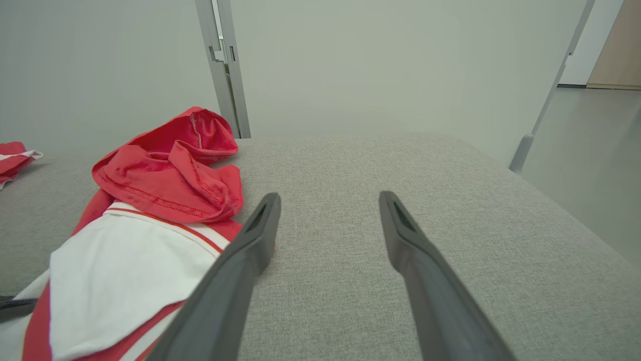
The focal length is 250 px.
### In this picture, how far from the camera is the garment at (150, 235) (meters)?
0.213

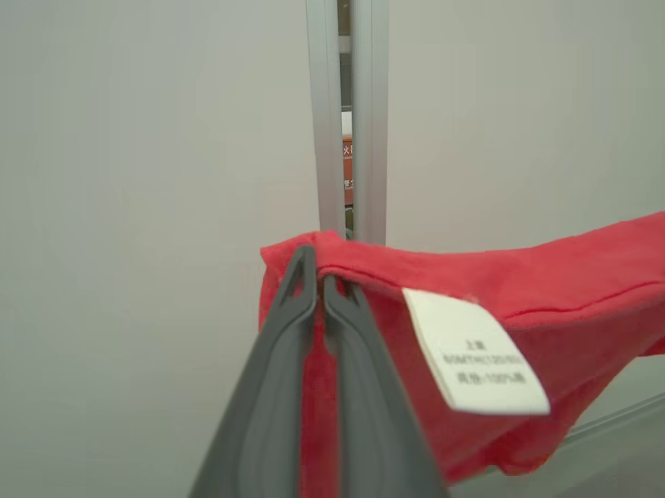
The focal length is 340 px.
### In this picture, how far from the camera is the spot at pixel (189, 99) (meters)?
0.305

